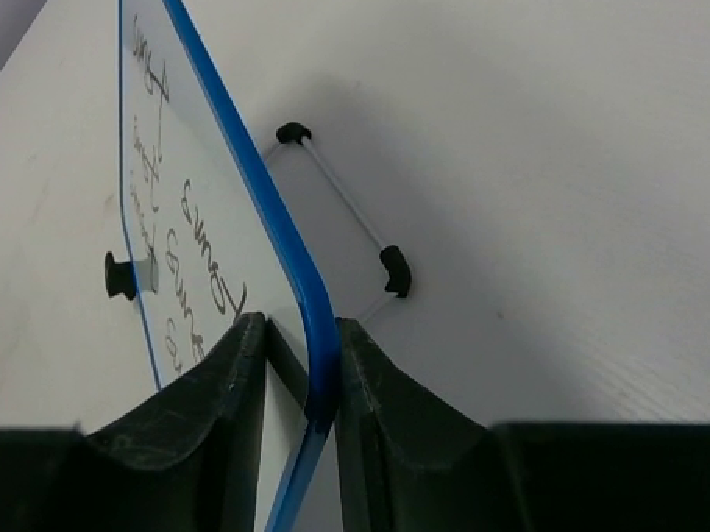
At what distance from the camera does point (379, 364) appear? Measure in m.
Answer:
Roughly 0.108 m from the viewpoint.
is point (525, 14) nearer to camera compared to point (50, 356)
(yes/no)
Answer:
yes
When you look at this photo, can you tell me which of the two, point (598, 50) or point (286, 485), is positioned farther away from the camera that took it?
Answer:
Point (598, 50), I'd say.
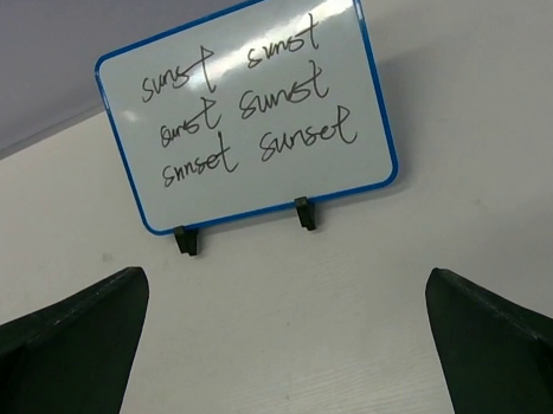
At what distance from the camera does point (111, 97) appear? Measure in m.
Answer:
Roughly 0.523 m from the viewpoint.
is point (230, 125) nearer to camera compared to point (60, 24)
(yes/no)
Answer:
yes
When you look at this photo, can you tell me which of the two, point (50, 385) or point (483, 218), is positioned farther away from the camera that took it?
Answer:
Point (483, 218), I'd say.
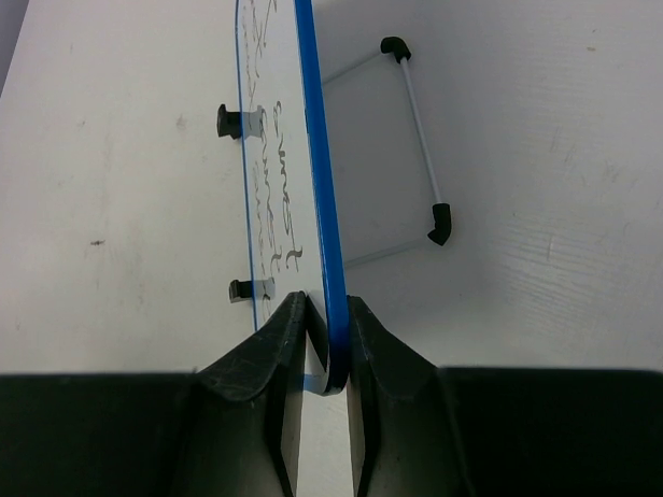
At what distance from the camera does point (24, 322) appear? Measure in m.
Answer:
Roughly 0.532 m from the viewpoint.
is point (23, 135) nearer to camera compared to point (649, 12)
(yes/no)
Answer:
no
When you look at this photo, can you tell me which of the two, point (5, 196) or point (140, 359), is positioned farther away from the camera that took it?
Answer:
Point (5, 196), I'd say.
